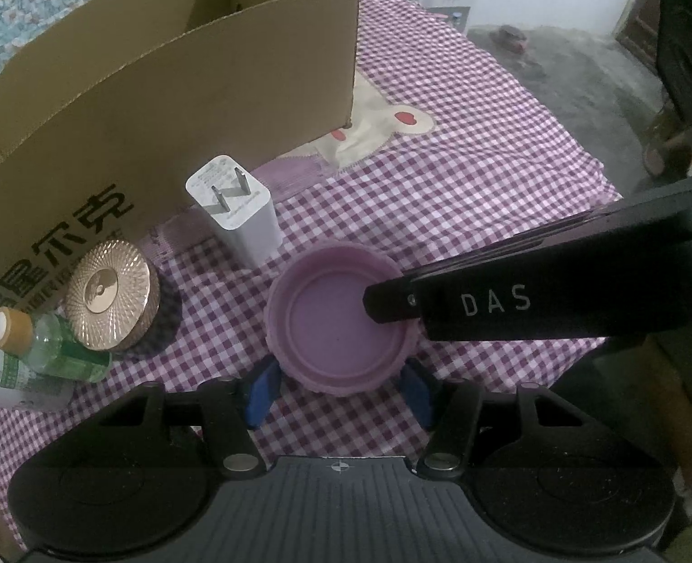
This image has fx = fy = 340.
Input: Estimate how far from the lens the open cardboard box @ x=160, y=104 is.
Output: Approximately 12.0cm.
Input: How long would a straight line from the white plug charger @ x=234, y=210 to the round purple lid @ x=338, y=319 be?
Output: They're about 6.7cm apart.
Input: How far off is the round purple lid @ x=338, y=319 from whoever took this picture?
Output: Approximately 15.3cm.
